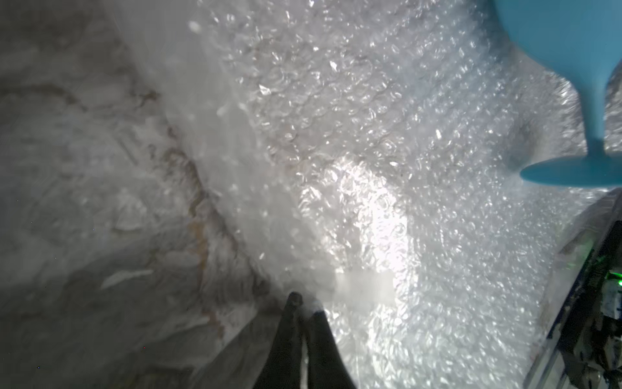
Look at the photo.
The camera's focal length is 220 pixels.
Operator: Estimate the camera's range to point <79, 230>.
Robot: roughly 7.0 centimeters
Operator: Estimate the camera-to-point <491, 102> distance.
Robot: roughly 15.0 centimeters
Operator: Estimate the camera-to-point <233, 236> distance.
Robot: roughly 8.9 centimeters
